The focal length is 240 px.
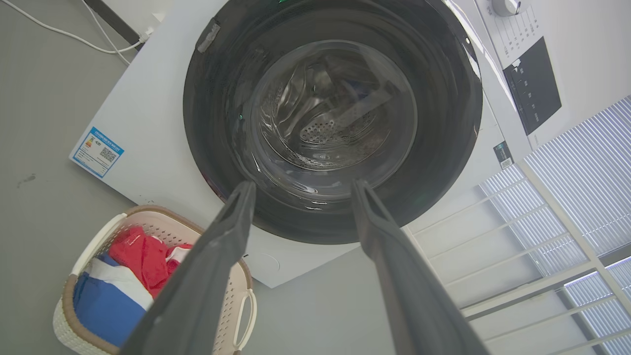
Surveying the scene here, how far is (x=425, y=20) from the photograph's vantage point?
1.024 feet

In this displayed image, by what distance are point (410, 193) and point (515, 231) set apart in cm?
136.1

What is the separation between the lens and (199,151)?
0.433 metres

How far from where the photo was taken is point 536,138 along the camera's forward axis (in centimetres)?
46.0

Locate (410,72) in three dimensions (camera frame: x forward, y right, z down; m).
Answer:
(0.370, 0.149, -0.152)

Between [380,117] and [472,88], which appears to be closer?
[472,88]

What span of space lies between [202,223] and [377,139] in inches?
17.63

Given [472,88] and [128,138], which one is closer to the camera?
[472,88]

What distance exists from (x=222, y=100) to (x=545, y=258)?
1.753 metres

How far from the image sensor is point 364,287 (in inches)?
48.69

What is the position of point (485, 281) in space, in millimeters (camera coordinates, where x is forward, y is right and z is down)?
(1402, 1027, 668)

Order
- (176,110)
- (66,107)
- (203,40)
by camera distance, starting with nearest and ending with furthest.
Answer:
(203,40), (176,110), (66,107)

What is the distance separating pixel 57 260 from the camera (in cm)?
40.0

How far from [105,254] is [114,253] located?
0.015m

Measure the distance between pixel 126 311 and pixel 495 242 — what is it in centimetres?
174.9

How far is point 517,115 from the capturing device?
1.416ft

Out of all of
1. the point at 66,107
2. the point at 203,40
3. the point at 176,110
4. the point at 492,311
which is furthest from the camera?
the point at 492,311

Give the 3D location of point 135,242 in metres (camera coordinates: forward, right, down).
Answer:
(0.421, -0.318, 0.129)

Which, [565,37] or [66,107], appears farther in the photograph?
[66,107]

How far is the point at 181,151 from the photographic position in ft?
1.551

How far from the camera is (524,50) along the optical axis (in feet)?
1.251

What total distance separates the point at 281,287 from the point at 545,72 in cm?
86.1

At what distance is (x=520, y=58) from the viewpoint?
1.268 ft
